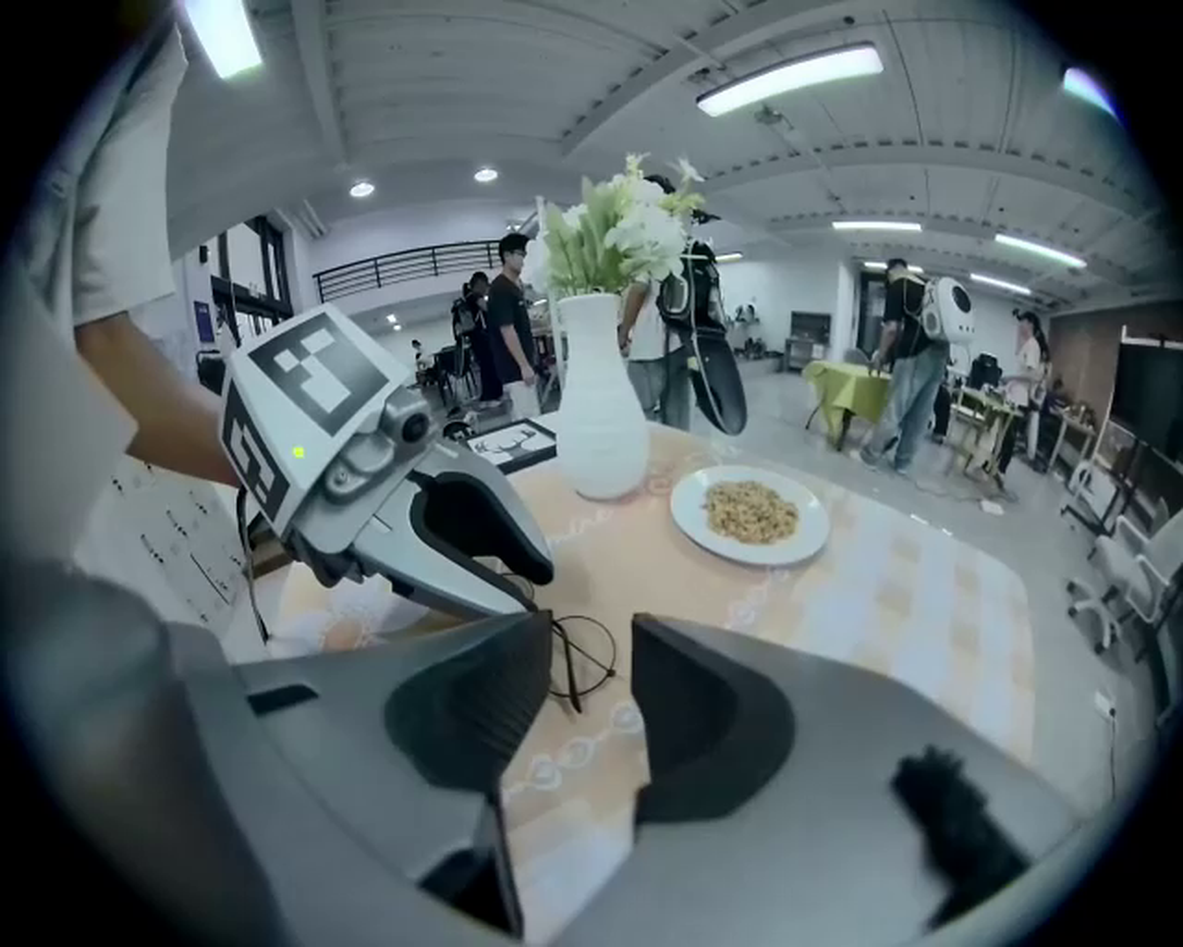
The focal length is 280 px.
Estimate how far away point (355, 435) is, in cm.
11.0
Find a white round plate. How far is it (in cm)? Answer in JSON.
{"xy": [688, 502], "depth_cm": 27.2}
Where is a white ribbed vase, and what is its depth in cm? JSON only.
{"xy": [601, 426], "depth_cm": 25.7}
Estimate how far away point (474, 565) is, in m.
0.135
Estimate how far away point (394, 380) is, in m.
0.124
